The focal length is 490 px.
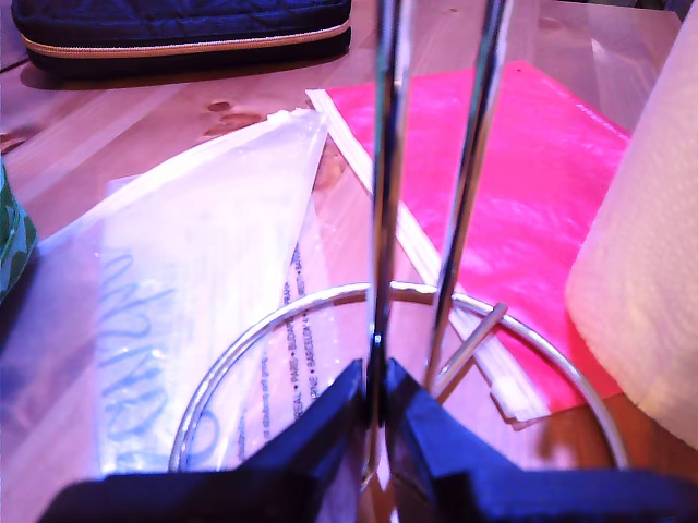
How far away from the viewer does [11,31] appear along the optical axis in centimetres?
35.2

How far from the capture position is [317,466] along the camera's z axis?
0.265 ft

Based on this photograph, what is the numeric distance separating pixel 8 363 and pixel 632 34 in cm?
52.4

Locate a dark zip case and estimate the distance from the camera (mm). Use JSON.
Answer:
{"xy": [187, 26], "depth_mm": 340}

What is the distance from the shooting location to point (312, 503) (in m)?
0.07

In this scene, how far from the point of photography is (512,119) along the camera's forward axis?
0.31 m

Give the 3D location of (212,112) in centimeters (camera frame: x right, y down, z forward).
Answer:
(-9.3, -10.0, 32.0)

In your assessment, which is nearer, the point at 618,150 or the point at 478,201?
the point at 478,201

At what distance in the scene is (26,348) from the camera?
0.18 m

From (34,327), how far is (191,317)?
57mm

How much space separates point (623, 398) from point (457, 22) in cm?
40.0

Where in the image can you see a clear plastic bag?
(208,274)

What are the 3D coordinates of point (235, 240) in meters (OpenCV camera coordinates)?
(-0.055, -0.012, 0.224)

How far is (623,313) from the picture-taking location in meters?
0.16

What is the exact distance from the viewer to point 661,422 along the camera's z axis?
0.16 meters

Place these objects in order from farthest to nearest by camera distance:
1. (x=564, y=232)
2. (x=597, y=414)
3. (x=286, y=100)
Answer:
(x=286, y=100) > (x=564, y=232) > (x=597, y=414)

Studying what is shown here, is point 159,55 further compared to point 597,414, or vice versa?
point 159,55

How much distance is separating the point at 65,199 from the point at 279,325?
0.14m

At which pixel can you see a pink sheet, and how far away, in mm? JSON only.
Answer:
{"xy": [545, 175], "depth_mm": 265}

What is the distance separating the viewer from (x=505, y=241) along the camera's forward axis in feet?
0.74
